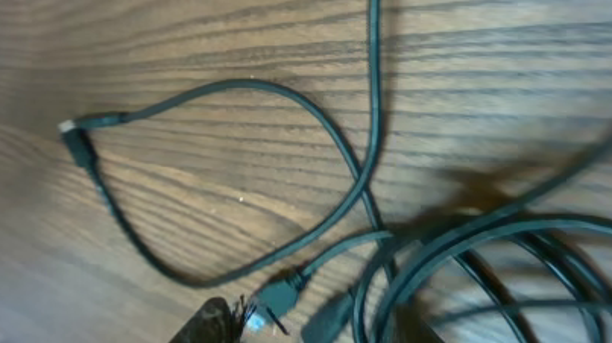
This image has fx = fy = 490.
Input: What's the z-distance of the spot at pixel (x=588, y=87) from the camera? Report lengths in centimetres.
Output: 15.7 centimetres
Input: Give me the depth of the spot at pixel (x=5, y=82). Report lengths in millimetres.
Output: 332 millimetres
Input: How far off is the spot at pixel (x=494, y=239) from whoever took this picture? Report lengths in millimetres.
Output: 174 millimetres
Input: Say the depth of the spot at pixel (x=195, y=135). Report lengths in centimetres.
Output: 24.9 centimetres
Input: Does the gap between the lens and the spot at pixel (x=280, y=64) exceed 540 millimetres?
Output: no
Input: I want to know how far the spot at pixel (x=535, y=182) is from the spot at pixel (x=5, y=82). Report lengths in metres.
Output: 0.332 metres
